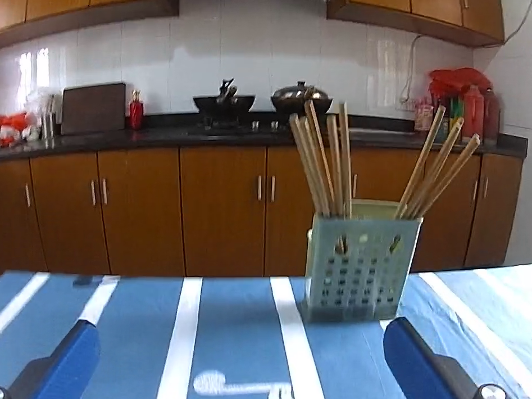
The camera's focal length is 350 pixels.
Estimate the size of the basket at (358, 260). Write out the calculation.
Real size ~ 15.4 cm
Edges: (357, 321), (367, 200)
Size in the image = sqrt((367 - 357)**2 + (321 - 200)**2) = 121 px
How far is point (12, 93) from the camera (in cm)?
178.7
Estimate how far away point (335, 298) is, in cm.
40.5
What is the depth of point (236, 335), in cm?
39.4
